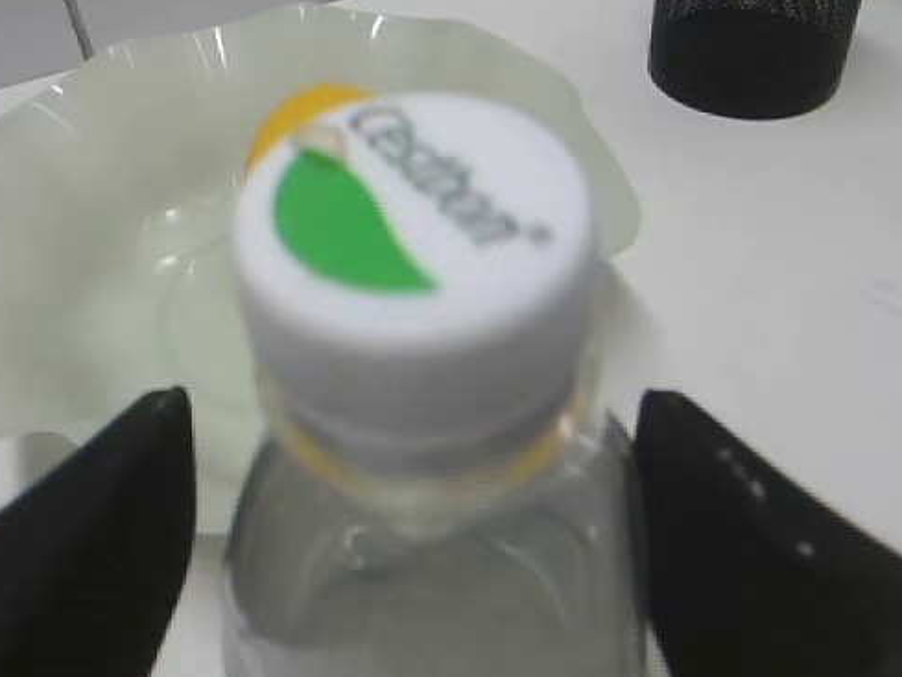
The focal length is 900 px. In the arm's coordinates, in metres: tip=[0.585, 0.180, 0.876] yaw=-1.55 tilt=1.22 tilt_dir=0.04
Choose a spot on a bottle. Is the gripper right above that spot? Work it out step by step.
Bottle: at (434, 532)
Spot straight below the gripper: (404, 450)
Offset right in the image ≈ 0.004 m
Offset up in the image ≈ -0.026 m
Image right, in the arm's axes = (cos(yaw), sin(yaw)) = (cos(-1.55), sin(-1.55)) = (0.021, -1.000)
Image up, in the arm's axes = (-sin(yaw), cos(yaw)) = (1.000, 0.021)
Move = offset right × image right + offset up × image up = 0.004 × (0.021, -1.000) + (-0.026) × (1.000, 0.021) = (-0.026, -0.005) m
Goal = tip + move = (0.585, 0.180) + (-0.026, -0.005) = (0.559, 0.175) m
Distance to move = √((-0.026)² + (-0.005)²) = 0.026 m
Lined up (within 0.02 m)? 0.026 ≥ 0.02, so no
